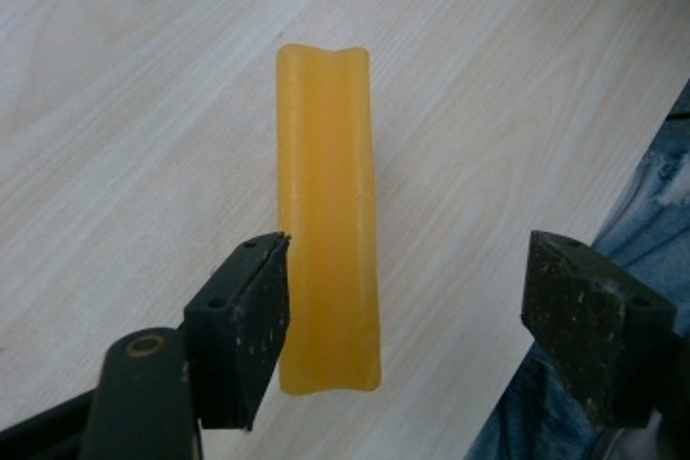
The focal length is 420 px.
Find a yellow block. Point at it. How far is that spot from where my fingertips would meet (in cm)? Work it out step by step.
Where the fingertips would meet: pixel (409, 257), depth ≈ 11.4 cm
Yellow block: pixel (326, 190), depth ≈ 12.5 cm
Ahead = object depth - fingertip depth = 12.5 - 11.4 = 1.1 cm
Right of the fingertips ≈ -2.4 cm
Down from the fingertips ≈ -1.9 cm
Distance = √(ahead² + right² + down²) = √(1.1² + (-2.4)² + (-1.9)²) = 3.3 cm
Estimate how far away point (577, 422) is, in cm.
21.7
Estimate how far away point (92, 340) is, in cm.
16.7
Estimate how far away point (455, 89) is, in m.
0.220
